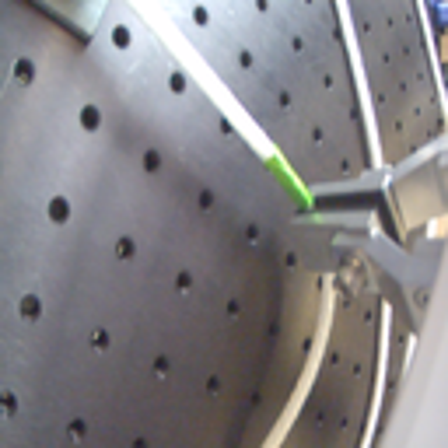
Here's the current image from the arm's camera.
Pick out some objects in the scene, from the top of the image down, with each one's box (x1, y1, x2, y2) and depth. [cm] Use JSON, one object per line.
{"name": "gray metal plate", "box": [0, 0, 378, 448], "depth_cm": 12.8}
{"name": "gray metal plate", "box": [354, 0, 441, 161], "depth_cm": 24.0}

